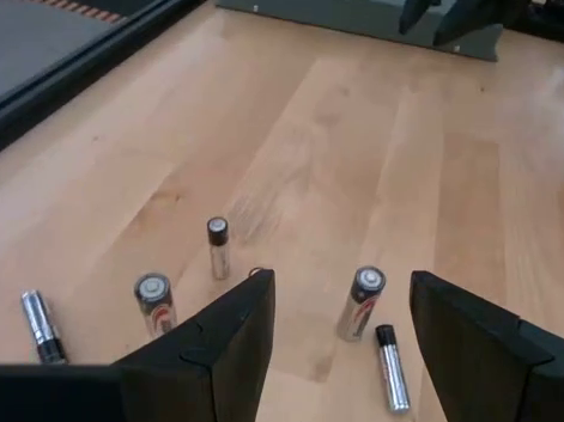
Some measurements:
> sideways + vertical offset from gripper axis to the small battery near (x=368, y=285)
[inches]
Right: 0.5 inches and down: 1.3 inches.
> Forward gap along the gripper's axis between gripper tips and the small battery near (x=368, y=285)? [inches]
2.3 inches.
